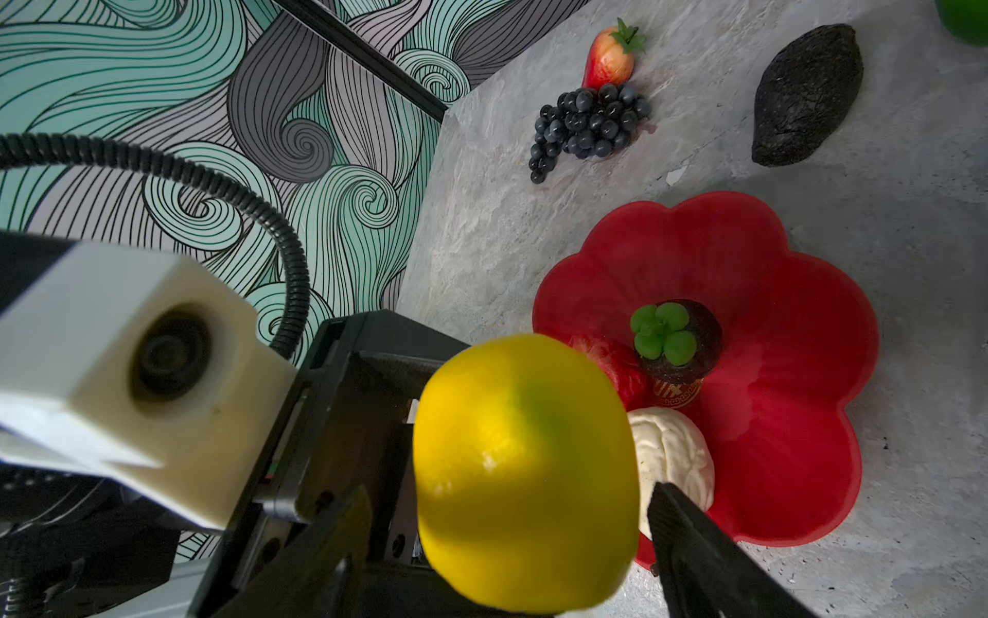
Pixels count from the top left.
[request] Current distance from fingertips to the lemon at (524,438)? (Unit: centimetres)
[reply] 3.5 cm
